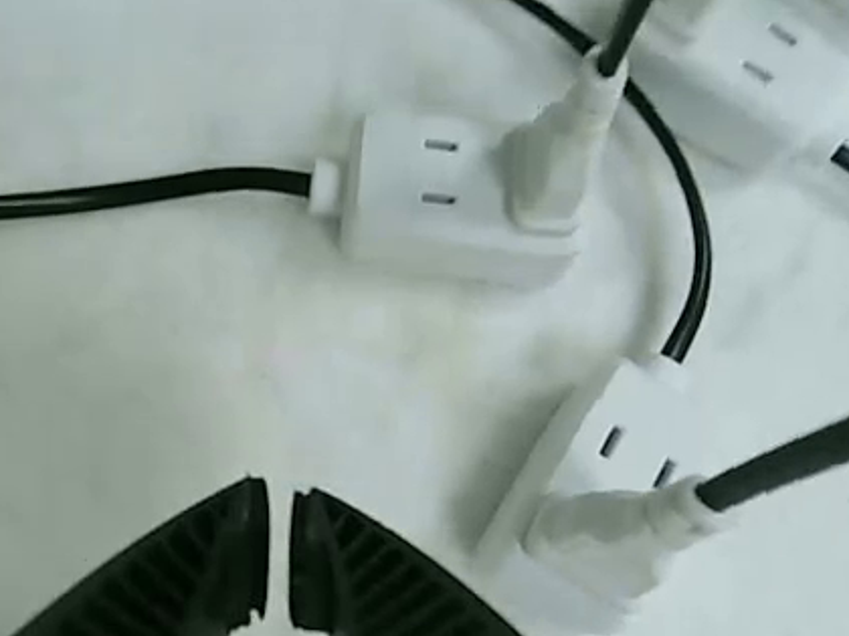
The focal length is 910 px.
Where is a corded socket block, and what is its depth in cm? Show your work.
Pixel: (427, 206)
Edge pixels: (454, 278), (473, 124)
Apparent span = sqrt((473 - 454)**2 + (278 - 124)**2) = 155 px
Real span ~ 3.3 cm
Depth = focal length * real span / apparent span = 910 * 3.3 / 155 = 19.4 cm
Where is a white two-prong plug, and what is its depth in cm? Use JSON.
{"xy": [603, 505], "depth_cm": 15.7}
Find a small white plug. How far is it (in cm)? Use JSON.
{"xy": [552, 152], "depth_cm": 17.5}
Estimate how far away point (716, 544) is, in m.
0.194
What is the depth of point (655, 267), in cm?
21.0
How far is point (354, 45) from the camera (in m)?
0.217
